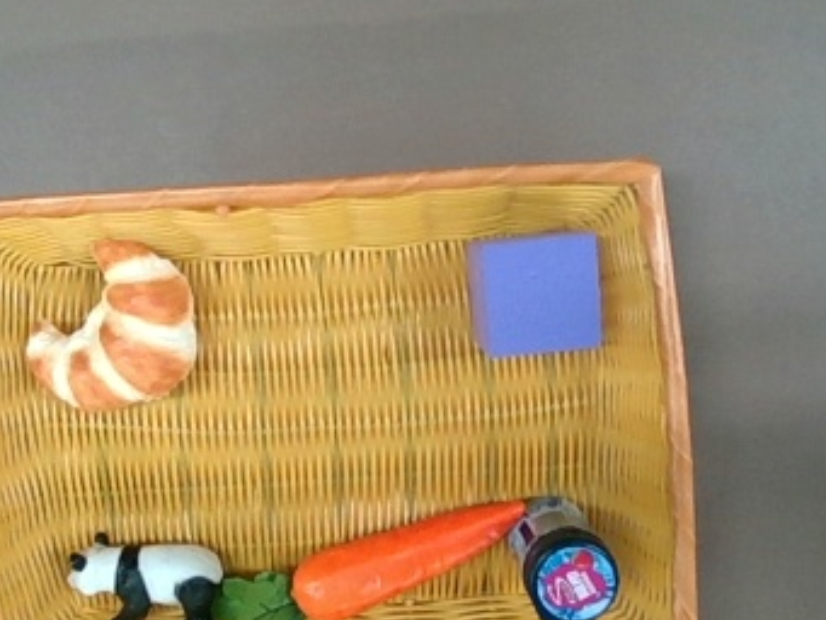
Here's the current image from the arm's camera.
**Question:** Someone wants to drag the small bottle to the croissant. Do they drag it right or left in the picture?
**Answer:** left

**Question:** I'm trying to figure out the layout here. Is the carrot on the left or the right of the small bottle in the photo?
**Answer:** left

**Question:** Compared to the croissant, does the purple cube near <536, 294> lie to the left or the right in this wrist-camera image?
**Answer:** right

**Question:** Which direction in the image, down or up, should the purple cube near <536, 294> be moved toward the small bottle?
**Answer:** down

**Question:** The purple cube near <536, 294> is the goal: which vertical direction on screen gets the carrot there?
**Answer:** up

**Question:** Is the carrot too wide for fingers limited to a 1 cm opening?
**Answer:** yes

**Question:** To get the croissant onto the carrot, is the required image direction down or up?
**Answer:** down

